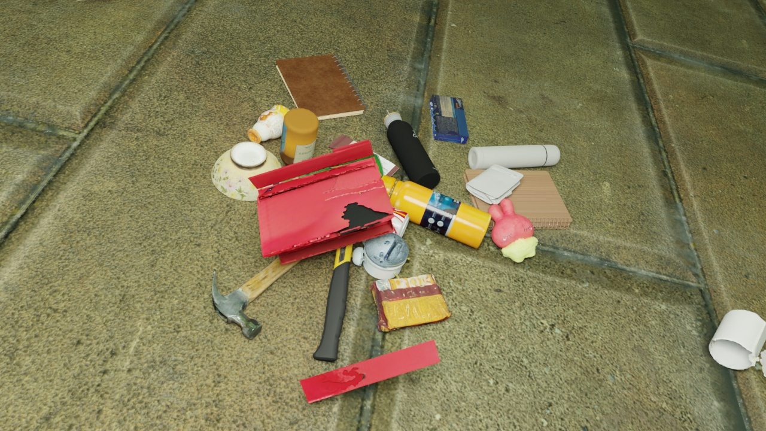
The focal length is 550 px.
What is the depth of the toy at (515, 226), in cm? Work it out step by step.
Opposite edges: (493, 204), (521, 262)
True size across the view ≈ 13.1 cm
Size in pixels = √((521 - 493)² + (262 - 204)²) = 64 px
Distance from the camera = focal length · true size / size in pixels = 550 · 13.1 / 64 = 112.6 cm
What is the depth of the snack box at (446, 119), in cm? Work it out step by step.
Opposite edges: (449, 96), (449, 141)
True size across the view ≈ 11.2 cm
Size in pixels = 141 - 96 = 45 px
Distance from the camera = focal length · true size / size in pixels = 550 · 11.2 / 45 = 136.9 cm
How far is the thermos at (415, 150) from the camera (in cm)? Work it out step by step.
Opposite edges: (388, 113), (432, 189)
True size across the view ≈ 19.6 cm
Size in pixels = √((432 - 388)² + (189 - 113)²) = 88 px
Distance from the camera = focal length · true size / size in pixels = 550 · 19.6 / 88 = 122.5 cm
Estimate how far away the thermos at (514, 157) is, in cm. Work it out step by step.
Opposite edges: (467, 158), (560, 155)
True size across the view ≈ 21.8 cm
Size in pixels = √((560 - 467)² + (158 - 155)²) = 93 px
Distance from the camera = focal length · true size / size in pixels = 550 · 21.8 / 93 = 128.9 cm
